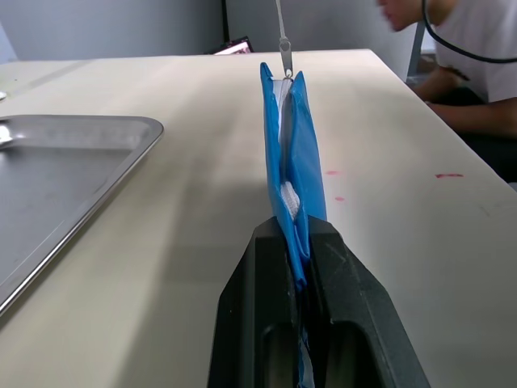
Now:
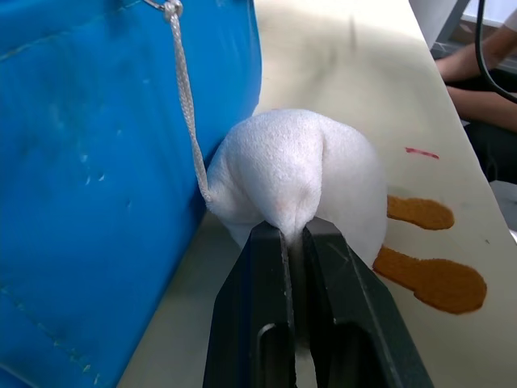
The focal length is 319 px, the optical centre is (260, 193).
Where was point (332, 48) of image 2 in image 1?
[344, 115]
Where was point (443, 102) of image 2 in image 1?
[446, 133]
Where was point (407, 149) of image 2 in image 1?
[437, 176]
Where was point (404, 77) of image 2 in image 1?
[408, 122]
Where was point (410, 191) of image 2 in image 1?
[452, 205]
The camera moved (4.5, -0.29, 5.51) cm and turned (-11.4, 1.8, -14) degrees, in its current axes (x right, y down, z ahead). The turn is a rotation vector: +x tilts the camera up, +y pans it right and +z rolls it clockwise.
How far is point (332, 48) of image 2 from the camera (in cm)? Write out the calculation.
In image 1: (344, 115)
Lens distortion: small
Corrected for the turn = (344, 115) rotated by (11.4, -1.8, 14) degrees = (364, 69)
Disparity in x = 364 - 332 = 32 px
Pixels from centre = 364 - 260 = 104 px
Depth = (focal length * move right - pixels from centre * move ahead) / disparity = (319 * 4.5 - 104 * 5.51) / 32 = (1435.5 - 573.04) / 32 = 862.46 / 32 = 27.0 cm
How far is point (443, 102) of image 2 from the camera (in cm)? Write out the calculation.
In image 1: (446, 133)
Lens distortion: small
Corrected for the turn = (446, 133) rotated by (11.4, -1.8, 14) degrees = (458, 115)
Disparity in x = 458 - 443 = 15 px
Pixels from centre = 458 - 260 = 198 px
Depth = (focal length * move right - pixels from centre * move ahead) / disparity = (319 * 4.5 - 198 * 5.51) / 15 = (1435.5 - 1090.98) / 15 = 344.52 / 15 = 23.0 cm
